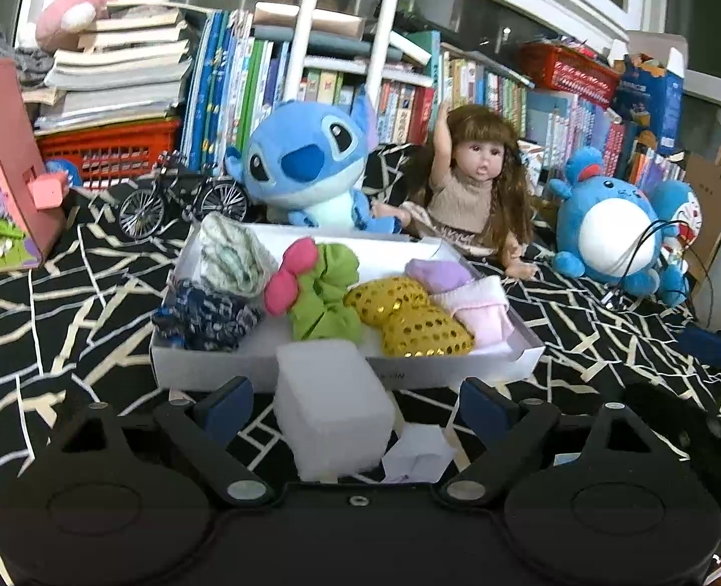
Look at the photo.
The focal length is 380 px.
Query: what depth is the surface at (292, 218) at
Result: 45 centimeters
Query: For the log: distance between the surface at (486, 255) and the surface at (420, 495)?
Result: 51 centimeters
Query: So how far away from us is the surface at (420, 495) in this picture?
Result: 6 centimeters
